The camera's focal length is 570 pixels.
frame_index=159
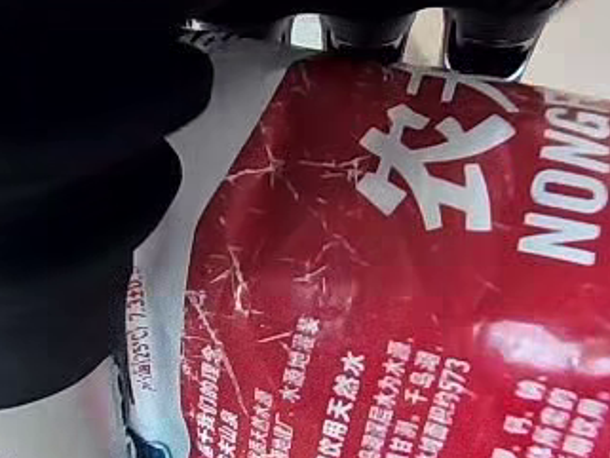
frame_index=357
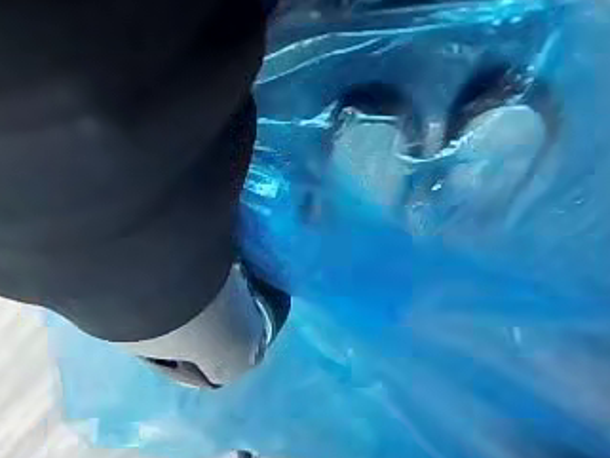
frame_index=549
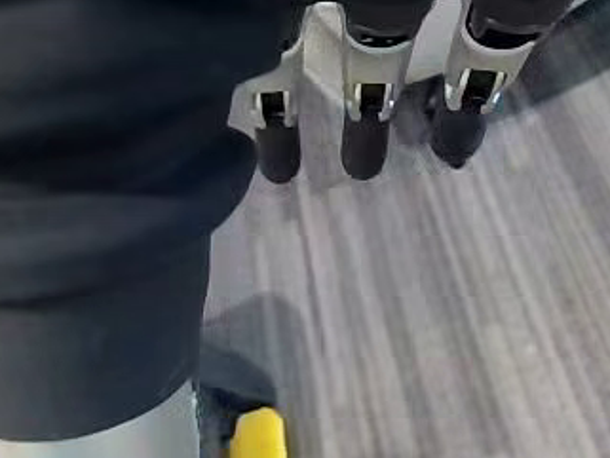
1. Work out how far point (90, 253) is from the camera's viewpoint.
about 5.1 centimetres
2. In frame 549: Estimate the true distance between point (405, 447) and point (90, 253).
about 64.0 centimetres
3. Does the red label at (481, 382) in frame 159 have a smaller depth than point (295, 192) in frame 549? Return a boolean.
true
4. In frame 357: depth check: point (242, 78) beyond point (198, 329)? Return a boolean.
false
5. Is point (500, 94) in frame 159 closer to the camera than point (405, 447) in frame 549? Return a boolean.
true
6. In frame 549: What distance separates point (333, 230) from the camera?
about 82.8 centimetres
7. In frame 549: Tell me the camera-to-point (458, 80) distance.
about 14.0 centimetres
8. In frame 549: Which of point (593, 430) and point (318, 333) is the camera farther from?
point (318, 333)
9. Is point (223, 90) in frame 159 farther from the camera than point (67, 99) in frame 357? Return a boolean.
true
